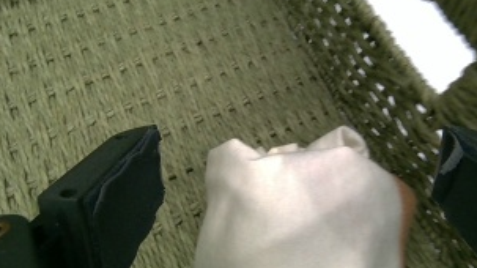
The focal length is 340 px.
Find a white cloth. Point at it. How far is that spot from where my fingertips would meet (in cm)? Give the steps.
Where the fingertips would meet: pixel (304, 161), depth ≈ 11.4 cm
White cloth: pixel (296, 260), depth ≈ 11.5 cm
Forward = object depth − fingertip depth = 11.5 − 11.4 = 0.1 cm
Right of the fingertips ≈ -0.2 cm
Down from the fingertips ≈ 3.4 cm
Straight-line distance = √(forward² + right² + down²) = √(0.1² + (-0.2)² + 3.4²) = 3.4 cm
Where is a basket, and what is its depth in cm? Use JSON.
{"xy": [222, 44], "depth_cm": 21.5}
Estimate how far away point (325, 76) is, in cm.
21.0
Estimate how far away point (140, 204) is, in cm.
8.6
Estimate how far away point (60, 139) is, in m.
0.184
